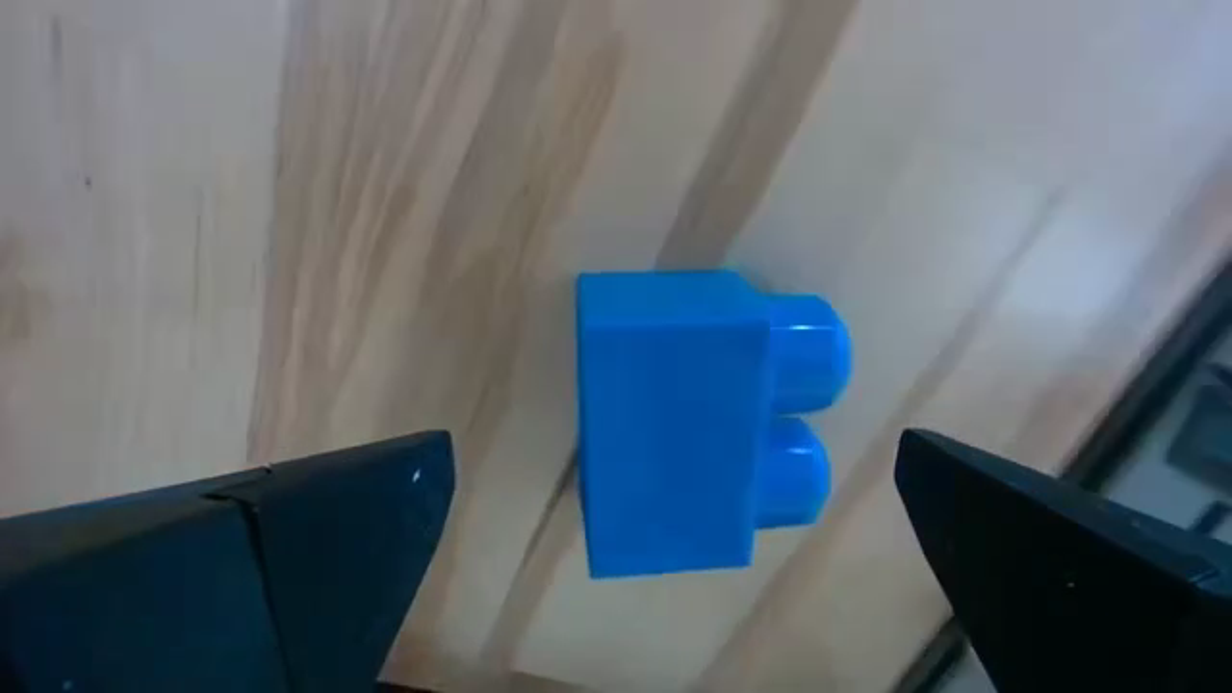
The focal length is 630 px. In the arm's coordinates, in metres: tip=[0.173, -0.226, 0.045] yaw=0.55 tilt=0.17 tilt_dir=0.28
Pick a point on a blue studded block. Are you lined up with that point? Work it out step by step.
Blue studded block: pixel (672, 416)
Going straight down, the gripper lands at: (657, 410)
Gap right in the picture ≈ 0.003 m
Gap up in the picture ≈ -0.002 m
Picture right, in the arm's axes = (cos(yaw), sin(yaw)) = (cos(0.55), sin(0.55)) = (0.853, 0.523)
Picture up, in the arm's axes = (-sin(yaw), cos(yaw)) = (-0.523, 0.853)
Move = gap right * picture right + gap up * picture up = 0.003 * (0.853, 0.523) + (-0.002) * (-0.523, 0.853) = (0.004, 0.000) m
Target = tip + move = (0.173, -0.226) + (0.004, 0.000) = (0.177, -0.226) m
Distance to move = sqrt(0.004^2 + 0.000^2) = 0.004 m
Lined up (within 0.02 m)? 0.004 < 0.02, so yes
